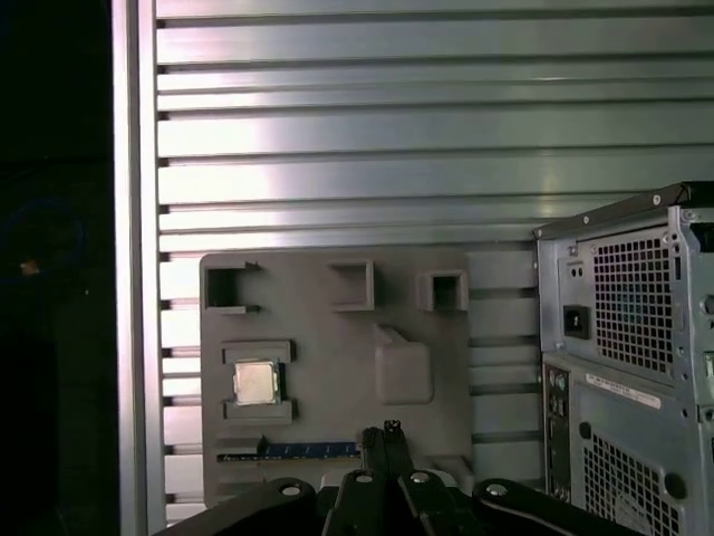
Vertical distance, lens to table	36.5 centimetres
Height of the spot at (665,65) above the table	0.0 centimetres
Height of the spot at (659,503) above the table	14.3 centimetres
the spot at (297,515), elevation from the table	26.1 centimetres
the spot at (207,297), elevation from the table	4.4 centimetres
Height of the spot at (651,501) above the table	13.5 centimetres
